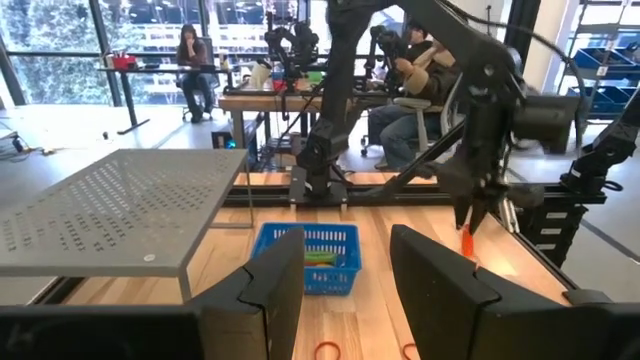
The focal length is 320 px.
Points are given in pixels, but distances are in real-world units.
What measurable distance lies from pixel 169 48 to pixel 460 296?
14.928 ft

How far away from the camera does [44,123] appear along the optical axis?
12.847 ft

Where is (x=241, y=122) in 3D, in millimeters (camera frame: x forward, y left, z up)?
(1948, 484, 364)

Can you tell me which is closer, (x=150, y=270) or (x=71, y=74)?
(x=150, y=270)

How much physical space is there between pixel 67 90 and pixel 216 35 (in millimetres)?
2126

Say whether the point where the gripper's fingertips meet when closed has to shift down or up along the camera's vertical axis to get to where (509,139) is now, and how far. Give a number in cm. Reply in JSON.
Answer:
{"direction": "up", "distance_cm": 8.0}

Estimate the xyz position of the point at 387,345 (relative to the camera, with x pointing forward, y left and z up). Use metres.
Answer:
(0.386, -0.078, -0.195)

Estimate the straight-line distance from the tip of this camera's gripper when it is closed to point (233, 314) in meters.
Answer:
0.071

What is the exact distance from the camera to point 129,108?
13.047ft

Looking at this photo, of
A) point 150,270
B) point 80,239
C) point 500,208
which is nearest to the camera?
point 150,270

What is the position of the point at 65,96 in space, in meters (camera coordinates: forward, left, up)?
(4.125, 3.305, 1.115)

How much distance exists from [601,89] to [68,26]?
20.381 ft

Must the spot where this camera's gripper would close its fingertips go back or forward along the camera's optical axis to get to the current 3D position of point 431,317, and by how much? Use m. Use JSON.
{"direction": "back", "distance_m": 0.033}

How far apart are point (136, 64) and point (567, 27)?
4.840 meters

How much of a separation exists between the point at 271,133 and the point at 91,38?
9.319ft

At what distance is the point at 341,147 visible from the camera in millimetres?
653

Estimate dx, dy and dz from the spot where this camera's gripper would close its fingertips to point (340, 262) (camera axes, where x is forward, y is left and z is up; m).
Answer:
(0.407, -0.019, -0.108)

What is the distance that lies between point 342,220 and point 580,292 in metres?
0.388

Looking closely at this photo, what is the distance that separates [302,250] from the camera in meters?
0.091

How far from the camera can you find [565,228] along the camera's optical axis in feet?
2.394

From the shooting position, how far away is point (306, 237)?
1.745ft

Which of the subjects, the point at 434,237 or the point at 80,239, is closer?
the point at 80,239

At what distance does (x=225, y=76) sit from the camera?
12.133 ft

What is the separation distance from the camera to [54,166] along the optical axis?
3.058 meters

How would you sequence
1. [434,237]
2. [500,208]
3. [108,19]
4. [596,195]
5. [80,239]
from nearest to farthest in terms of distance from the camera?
[80,239] < [434,237] < [500,208] < [596,195] < [108,19]

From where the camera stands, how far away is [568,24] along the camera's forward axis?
11.388 ft

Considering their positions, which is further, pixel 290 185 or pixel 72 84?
pixel 72 84
